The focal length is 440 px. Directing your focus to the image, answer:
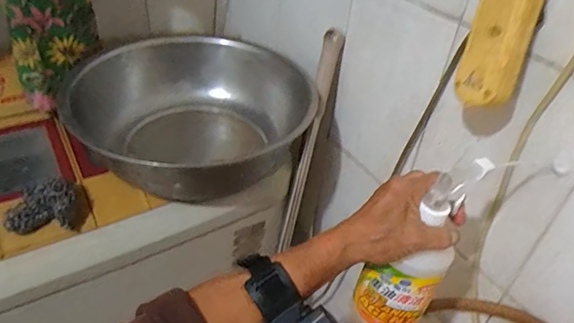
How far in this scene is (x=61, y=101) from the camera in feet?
2.36

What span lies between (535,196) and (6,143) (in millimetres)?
798

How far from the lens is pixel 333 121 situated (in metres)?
0.81

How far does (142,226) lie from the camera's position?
64.7 centimetres

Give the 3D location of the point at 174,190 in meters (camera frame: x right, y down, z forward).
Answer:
(-0.155, 0.039, 0.605)

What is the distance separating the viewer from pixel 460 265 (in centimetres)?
62.2

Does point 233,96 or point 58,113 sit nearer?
point 58,113

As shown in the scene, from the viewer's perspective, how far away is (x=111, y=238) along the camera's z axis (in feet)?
2.05

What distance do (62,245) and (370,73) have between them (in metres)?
0.52

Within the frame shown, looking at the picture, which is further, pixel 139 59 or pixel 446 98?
pixel 139 59

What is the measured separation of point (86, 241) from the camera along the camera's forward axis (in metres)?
0.61

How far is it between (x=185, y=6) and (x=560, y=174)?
2.613ft

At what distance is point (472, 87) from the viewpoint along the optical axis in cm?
45.7

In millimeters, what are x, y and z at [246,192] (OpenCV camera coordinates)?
(-65, 49, 711)

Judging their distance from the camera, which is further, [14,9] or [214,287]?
[14,9]

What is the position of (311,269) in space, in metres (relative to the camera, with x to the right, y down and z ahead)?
(0.020, 0.092, 0.375)

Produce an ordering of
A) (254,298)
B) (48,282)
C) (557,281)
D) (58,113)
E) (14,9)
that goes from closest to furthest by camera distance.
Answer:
(254,298) → (557,281) → (48,282) → (14,9) → (58,113)

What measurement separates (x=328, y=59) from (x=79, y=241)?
0.46 metres

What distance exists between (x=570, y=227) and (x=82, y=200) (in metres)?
0.62

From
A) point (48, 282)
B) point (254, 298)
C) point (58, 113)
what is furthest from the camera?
point (58, 113)

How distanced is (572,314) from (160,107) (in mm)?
696

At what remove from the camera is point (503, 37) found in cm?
42.5

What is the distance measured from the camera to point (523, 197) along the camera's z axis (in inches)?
20.69
